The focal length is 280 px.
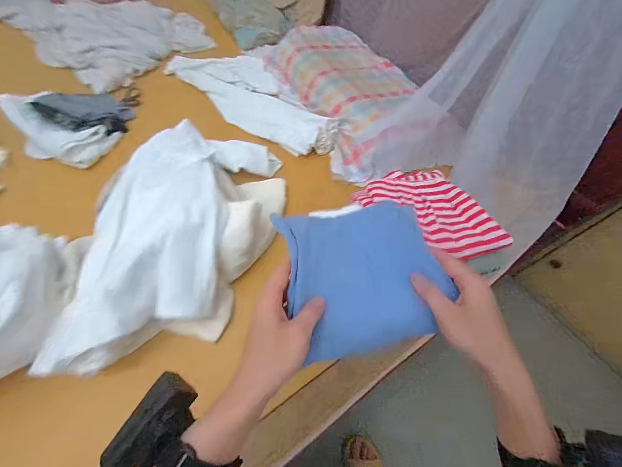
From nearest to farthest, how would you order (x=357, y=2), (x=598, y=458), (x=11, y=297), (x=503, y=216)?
(x=598, y=458), (x=11, y=297), (x=503, y=216), (x=357, y=2)

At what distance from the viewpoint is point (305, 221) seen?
1.110ft

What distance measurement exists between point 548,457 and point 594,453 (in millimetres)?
32

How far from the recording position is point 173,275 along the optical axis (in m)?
0.478

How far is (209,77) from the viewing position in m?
0.905

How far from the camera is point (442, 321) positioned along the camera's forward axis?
274mm

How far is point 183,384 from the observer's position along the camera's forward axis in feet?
0.818

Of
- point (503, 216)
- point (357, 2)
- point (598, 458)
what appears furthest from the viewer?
point (357, 2)

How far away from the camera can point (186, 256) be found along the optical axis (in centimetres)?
48.7

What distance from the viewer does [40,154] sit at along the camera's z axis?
71.1 cm

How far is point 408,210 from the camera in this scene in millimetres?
371

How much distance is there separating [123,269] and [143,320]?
0.294 ft

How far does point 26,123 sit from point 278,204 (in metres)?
0.677

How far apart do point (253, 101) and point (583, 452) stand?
3.129 feet

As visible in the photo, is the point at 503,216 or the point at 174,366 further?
the point at 503,216

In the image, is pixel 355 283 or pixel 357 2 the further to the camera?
pixel 357 2

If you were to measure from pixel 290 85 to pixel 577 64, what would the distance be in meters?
0.716

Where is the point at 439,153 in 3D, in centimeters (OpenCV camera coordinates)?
(35.6, -22.1, 77.0)

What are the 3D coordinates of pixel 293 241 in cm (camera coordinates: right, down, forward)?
(-1.9, 0.9, 30.7)

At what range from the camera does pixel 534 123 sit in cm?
57.3

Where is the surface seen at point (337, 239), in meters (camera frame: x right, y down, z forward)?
(0.032, 0.007, 0.336)

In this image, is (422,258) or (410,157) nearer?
(422,258)

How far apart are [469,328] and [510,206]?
0.569 meters
